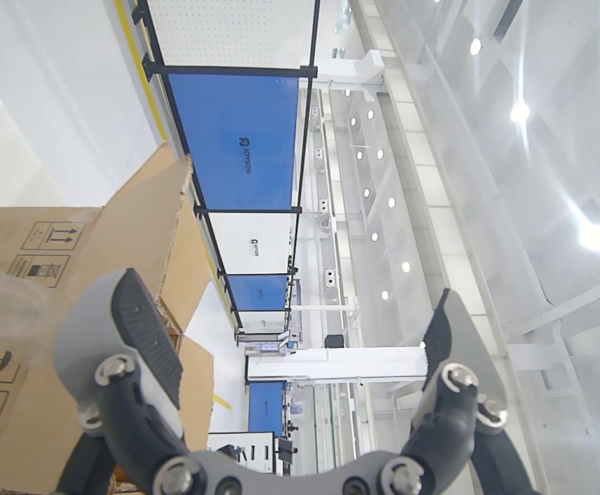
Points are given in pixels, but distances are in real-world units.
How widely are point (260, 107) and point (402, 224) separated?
6119 mm

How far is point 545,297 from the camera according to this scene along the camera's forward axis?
4857 millimetres

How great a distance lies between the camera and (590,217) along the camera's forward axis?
4.064 m

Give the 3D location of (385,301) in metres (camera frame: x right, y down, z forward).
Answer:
(2.306, 1.455, 8.109)

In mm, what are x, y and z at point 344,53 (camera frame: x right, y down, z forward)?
(1189, -5186, 8527)

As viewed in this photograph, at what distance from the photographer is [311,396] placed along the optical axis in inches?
295.65

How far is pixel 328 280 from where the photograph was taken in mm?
8039

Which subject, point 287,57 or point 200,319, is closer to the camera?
point 287,57

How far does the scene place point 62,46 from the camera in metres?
1.292

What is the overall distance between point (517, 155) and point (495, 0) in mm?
2899

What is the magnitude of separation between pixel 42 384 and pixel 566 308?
6.086 meters

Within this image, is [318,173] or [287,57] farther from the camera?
[318,173]

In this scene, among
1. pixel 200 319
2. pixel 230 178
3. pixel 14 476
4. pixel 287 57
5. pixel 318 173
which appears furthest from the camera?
pixel 318 173

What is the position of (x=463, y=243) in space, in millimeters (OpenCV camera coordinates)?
(3535, -92, 6646)

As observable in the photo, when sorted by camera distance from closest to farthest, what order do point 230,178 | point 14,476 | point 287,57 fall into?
point 14,476, point 287,57, point 230,178

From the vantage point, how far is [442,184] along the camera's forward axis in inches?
284.63

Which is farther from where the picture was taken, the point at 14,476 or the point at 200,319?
the point at 200,319

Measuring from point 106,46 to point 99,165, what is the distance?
654 millimetres

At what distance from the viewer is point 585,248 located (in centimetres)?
413.1

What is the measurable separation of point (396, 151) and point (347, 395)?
6.557m

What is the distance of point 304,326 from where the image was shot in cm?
766.3

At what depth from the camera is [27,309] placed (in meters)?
0.186

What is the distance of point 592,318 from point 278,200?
4634 millimetres
